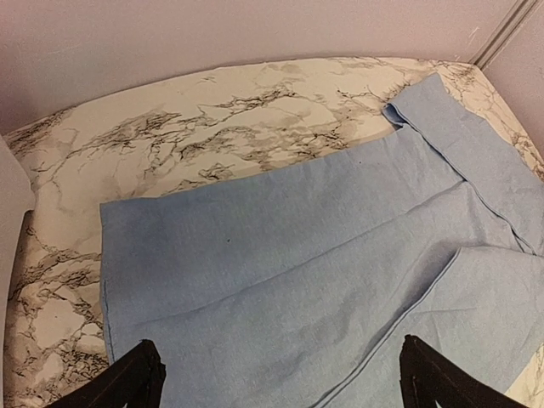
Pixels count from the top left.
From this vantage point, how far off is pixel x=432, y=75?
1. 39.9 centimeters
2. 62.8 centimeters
1. 39.9 centimeters
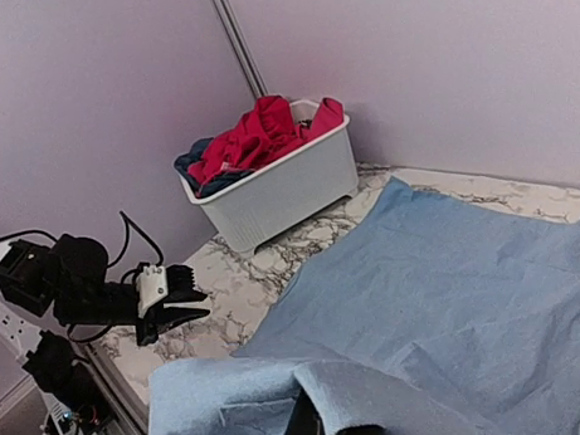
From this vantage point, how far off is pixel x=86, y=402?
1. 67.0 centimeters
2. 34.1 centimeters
1. 67.0 centimeters
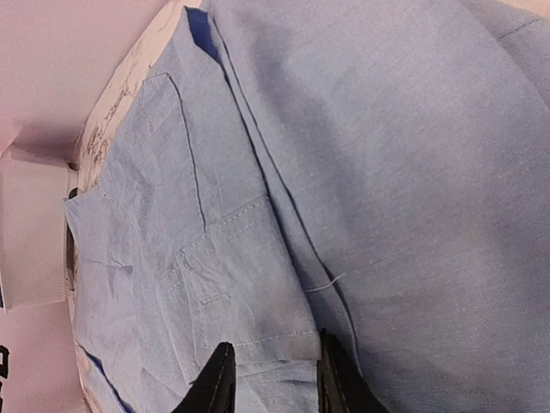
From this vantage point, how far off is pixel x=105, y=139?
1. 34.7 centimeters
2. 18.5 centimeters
1. 34.7 centimeters
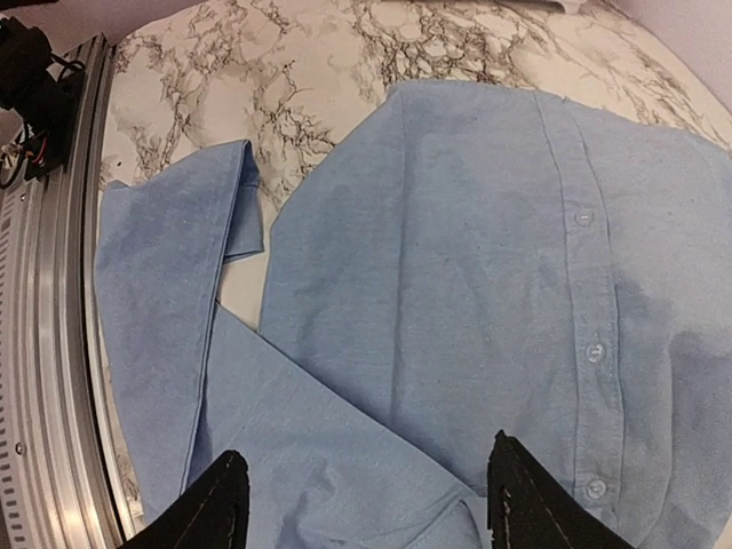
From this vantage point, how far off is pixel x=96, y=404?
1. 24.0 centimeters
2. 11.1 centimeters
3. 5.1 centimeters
1. 24.0 centimeters
